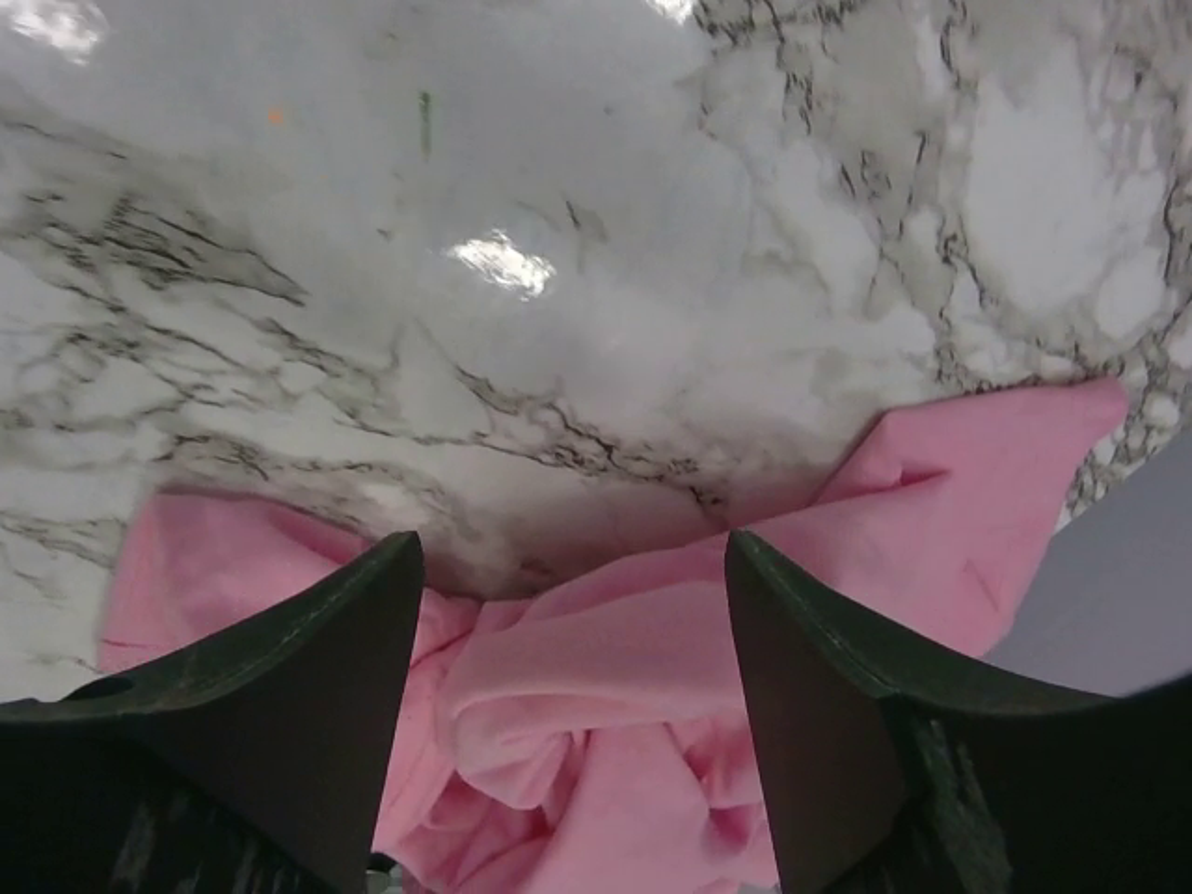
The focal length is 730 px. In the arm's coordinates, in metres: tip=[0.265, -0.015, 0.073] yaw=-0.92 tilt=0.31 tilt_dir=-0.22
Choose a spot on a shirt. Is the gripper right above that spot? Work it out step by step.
Shirt: at (615, 706)
Going straight down, the gripper lands at: (522, 389)
Gap right in the picture ≈ 0.009 m
Gap up in the picture ≈ -0.058 m
Picture right, in the arm's axes = (cos(yaw), sin(yaw)) = (cos(-0.92), sin(-0.92)) = (0.606, -0.796)
Picture up, in the arm's axes = (-sin(yaw), cos(yaw)) = (0.796, 0.606)
Move = gap right × picture right + gap up × picture up = 0.009 × (0.606, -0.796) + (-0.058) × (0.796, 0.606) = (-0.041, -0.042) m
New position = tip + move = (0.265, -0.015) + (-0.041, -0.042) = (0.224, -0.057) m
Length of the move = √((-0.041)² + (-0.042)²) = 0.059 m
Lined up (within 0.02 m)? 0.059 ≥ 0.02, so no
